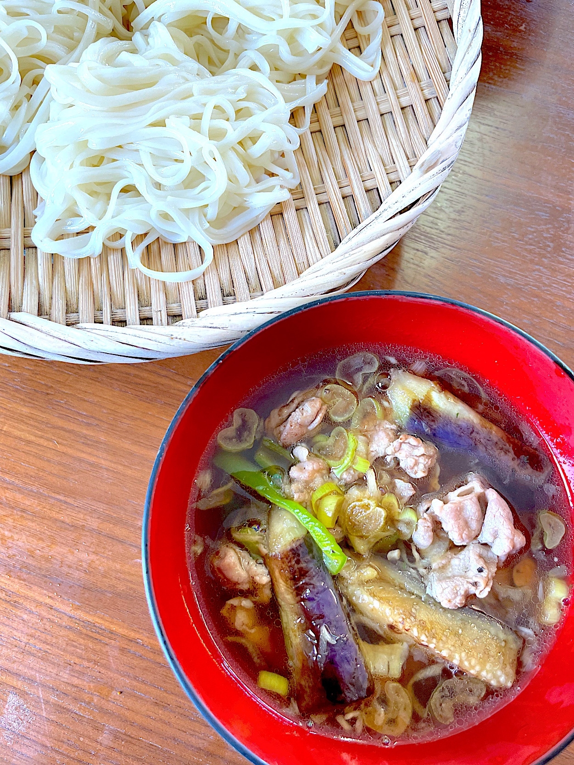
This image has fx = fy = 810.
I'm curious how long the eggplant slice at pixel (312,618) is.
6.5 centimeters.

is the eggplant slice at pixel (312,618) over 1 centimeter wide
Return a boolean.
True

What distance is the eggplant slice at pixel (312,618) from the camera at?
26.1 centimeters.

